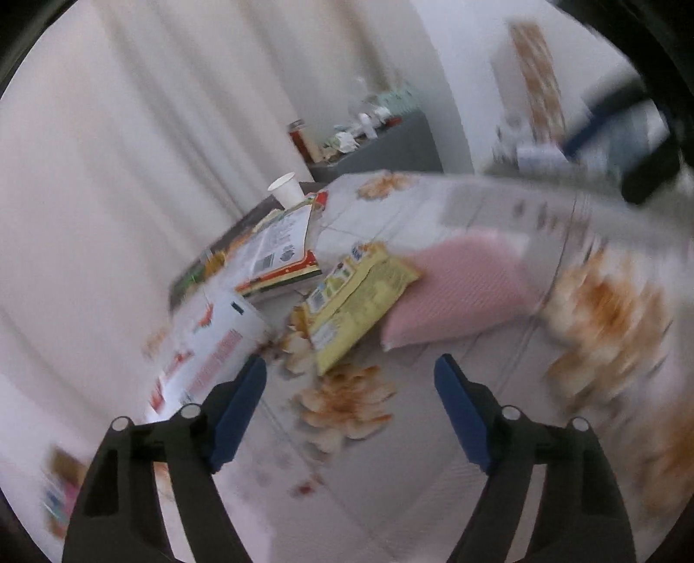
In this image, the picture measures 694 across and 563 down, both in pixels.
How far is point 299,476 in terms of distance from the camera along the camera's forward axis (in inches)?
5.72

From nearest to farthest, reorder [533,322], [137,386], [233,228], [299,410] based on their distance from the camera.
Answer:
1. [533,322]
2. [299,410]
3. [137,386]
4. [233,228]

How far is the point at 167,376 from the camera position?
0.19 meters

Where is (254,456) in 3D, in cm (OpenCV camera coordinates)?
(-7.1, 12.7, 16.8)

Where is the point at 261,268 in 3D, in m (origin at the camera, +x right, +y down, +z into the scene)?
(-0.101, -0.027, 0.303)

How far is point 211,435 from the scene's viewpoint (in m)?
0.06

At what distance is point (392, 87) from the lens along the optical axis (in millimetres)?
916

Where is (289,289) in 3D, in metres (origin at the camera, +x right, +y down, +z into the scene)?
(-0.064, -0.002, 0.295)

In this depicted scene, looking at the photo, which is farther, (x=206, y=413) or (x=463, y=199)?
(x=463, y=199)

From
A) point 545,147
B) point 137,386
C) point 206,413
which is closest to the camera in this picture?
point 206,413

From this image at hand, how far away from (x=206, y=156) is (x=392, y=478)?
3.062 ft

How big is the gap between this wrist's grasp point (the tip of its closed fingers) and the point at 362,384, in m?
0.06

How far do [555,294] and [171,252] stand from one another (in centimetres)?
94.6

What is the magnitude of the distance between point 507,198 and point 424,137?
0.99 meters

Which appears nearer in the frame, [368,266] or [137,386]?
[368,266]

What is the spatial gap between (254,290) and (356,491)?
0.769 feet

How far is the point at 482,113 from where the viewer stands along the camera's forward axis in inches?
40.96

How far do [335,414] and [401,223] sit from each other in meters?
0.21

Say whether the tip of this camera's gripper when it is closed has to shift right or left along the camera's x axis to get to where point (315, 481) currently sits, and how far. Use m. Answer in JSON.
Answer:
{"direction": "left", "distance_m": 0.020}

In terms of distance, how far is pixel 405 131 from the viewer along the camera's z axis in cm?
93.9

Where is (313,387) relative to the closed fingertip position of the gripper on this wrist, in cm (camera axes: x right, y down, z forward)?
(-2.5, 3.8, 6.2)

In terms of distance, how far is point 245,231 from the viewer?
0.67 m

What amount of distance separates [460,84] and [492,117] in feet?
1.18

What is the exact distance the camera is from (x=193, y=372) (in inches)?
7.80

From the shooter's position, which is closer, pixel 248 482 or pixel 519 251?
pixel 248 482

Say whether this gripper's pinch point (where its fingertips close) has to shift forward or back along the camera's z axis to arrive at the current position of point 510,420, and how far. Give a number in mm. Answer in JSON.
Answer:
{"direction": "back", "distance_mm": 66}

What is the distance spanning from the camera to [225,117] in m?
0.71
